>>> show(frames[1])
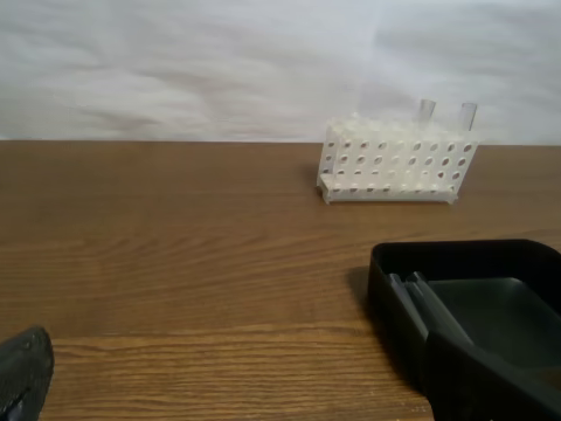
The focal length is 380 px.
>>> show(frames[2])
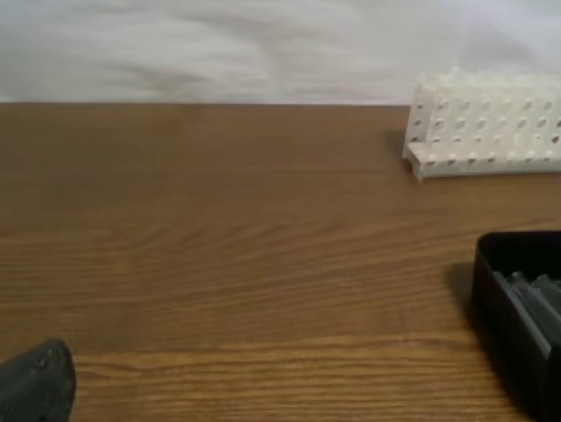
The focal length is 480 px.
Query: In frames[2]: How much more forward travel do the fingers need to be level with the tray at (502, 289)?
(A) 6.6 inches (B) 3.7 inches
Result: (A) 6.6 inches
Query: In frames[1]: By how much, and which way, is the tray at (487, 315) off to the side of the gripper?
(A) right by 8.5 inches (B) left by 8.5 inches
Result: (A) right by 8.5 inches
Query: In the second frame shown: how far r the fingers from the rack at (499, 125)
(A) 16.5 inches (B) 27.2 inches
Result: (A) 16.5 inches
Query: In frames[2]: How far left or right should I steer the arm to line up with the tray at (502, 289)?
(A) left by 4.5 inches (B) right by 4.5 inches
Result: (B) right by 4.5 inches
